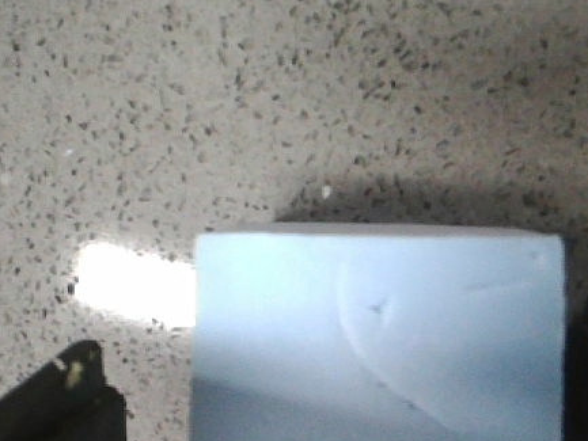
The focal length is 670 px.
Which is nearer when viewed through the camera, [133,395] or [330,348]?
[330,348]

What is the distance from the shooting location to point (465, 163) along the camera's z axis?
0.534 ft

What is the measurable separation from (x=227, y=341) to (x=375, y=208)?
0.217 feet

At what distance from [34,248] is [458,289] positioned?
12.1cm

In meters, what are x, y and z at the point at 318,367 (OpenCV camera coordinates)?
(0.004, 0.024, 0.111)

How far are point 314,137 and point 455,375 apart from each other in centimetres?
8.0

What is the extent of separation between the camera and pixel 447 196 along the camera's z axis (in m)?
0.164

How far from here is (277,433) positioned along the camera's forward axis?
11.2cm

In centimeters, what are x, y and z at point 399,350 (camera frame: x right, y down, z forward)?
(1.7, 2.1, 10.8)

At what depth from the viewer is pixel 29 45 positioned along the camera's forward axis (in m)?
0.181

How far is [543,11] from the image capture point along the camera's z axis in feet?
0.524

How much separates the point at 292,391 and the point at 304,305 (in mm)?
14

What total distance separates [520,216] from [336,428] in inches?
3.07

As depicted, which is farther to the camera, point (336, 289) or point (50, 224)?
point (50, 224)

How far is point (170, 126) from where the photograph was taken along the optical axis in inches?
6.89

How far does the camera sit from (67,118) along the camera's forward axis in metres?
0.180

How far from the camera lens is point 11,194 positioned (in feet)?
0.599

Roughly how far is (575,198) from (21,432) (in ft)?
0.421

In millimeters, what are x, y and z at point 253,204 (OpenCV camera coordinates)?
(-10, -4, 172)

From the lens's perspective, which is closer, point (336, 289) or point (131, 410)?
point (336, 289)

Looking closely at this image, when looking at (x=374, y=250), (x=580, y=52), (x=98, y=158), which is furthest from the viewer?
(x=98, y=158)

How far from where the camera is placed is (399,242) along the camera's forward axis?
0.108 metres

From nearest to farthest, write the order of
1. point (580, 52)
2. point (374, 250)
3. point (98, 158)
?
point (374, 250) < point (580, 52) < point (98, 158)
